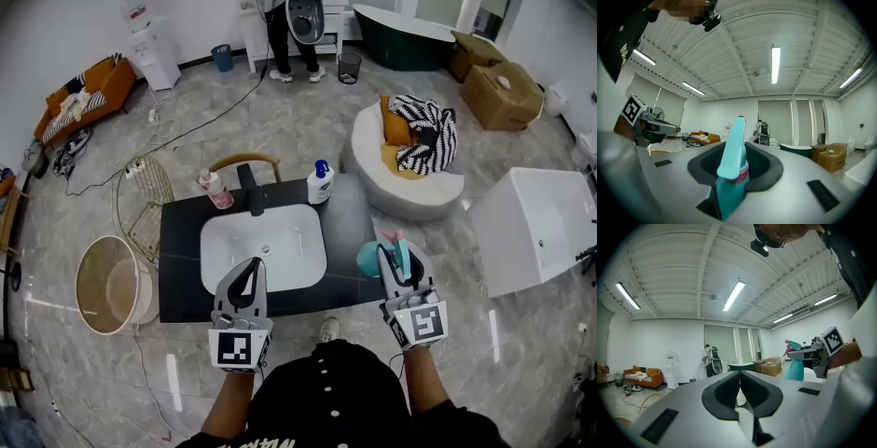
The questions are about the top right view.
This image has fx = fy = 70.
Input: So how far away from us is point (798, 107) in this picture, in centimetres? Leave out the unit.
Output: 226.8
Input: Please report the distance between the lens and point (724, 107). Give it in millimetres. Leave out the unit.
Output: 3675
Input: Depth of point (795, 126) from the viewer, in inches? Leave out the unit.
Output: 82.8
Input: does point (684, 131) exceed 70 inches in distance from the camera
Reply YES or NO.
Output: YES
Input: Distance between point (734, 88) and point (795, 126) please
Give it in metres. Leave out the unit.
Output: 3.113
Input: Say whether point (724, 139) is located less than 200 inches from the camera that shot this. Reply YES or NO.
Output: YES
